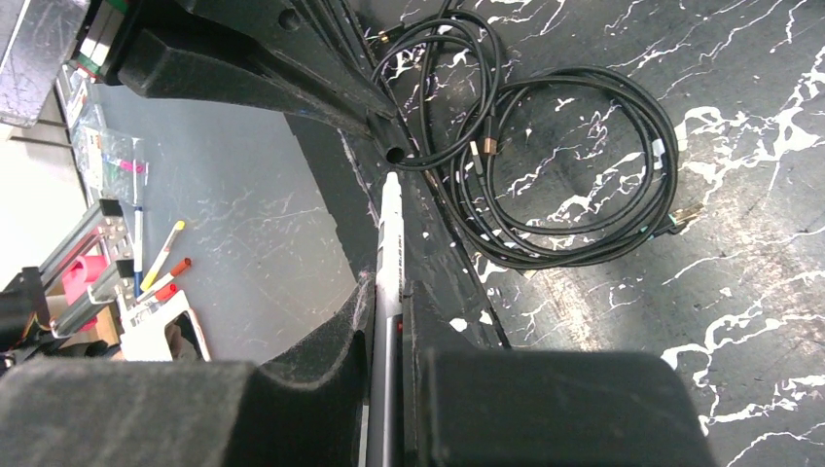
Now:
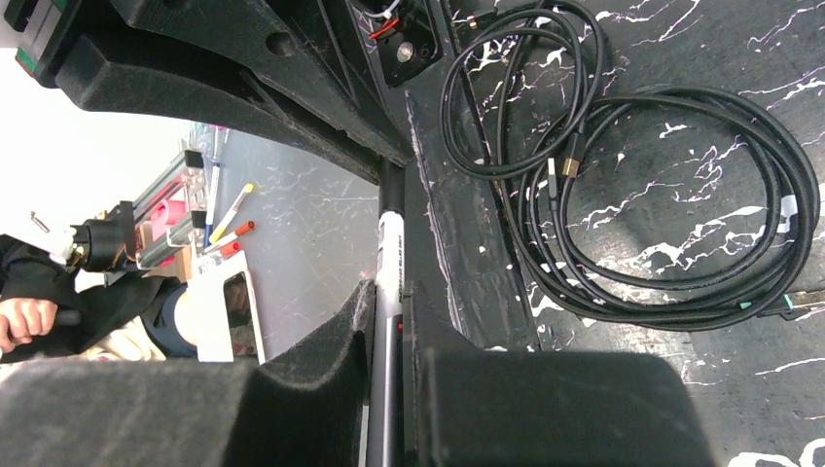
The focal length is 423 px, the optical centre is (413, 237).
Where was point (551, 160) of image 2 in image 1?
[472, 142]
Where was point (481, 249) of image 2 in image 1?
[424, 234]
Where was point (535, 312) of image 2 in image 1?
[482, 279]
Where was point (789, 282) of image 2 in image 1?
[668, 205]
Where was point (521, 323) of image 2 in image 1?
[472, 292]
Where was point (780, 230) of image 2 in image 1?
[656, 167]
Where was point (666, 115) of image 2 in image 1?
[557, 92]
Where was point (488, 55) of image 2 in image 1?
[402, 64]
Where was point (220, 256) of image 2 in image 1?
[156, 302]
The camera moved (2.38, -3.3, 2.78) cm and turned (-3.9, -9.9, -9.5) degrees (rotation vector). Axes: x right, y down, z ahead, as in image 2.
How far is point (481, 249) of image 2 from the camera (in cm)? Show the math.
Match in image 1: (424, 234)
Lens distortion: small
Without the rotation = (424, 234) rotated by (3.9, 9.9, 9.5) degrees = (501, 213)
Disparity in y = 213 - 249 = -36 px
Pixels from centre = 213 - 237 = -24 px
Depth = (focal length · move down - pixels from centre · move ahead) / disparity = (423 · (-3.3) - (-24) · 2.78) / (-36) = (-1395.9 - (-66.72)) / (-36) = -1329.18 / (-36) = 36.9 cm
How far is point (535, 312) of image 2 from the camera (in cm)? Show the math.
Match in image 1: (482, 279)
Lens distortion: small
Without the rotation = (482, 279) rotated by (3.9, 9.9, 9.5) degrees = (553, 269)
Disparity in y = 269 - 312 = -43 px
Pixels from centre = 269 - 237 = 32 px
Depth = (focal length · move down - pixels from centre · move ahead) / disparity = (423 · (-3.3) - 32 · 2.78) / (-43) = (-1395.9 - 88.96) / (-43) = -1484.86 / (-43) = 34.5 cm
